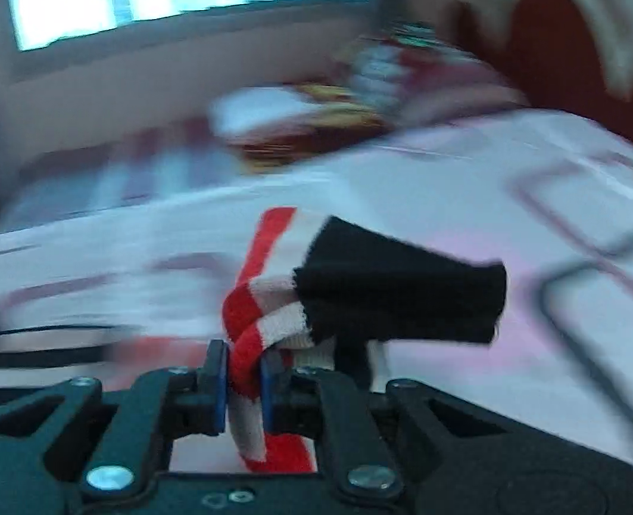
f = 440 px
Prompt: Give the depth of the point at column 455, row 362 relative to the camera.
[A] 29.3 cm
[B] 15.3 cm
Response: A

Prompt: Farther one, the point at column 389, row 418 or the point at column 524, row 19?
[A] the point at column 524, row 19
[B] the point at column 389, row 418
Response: A

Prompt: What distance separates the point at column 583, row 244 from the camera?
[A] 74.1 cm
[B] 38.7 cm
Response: B

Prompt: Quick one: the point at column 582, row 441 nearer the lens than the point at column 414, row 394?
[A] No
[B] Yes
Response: A

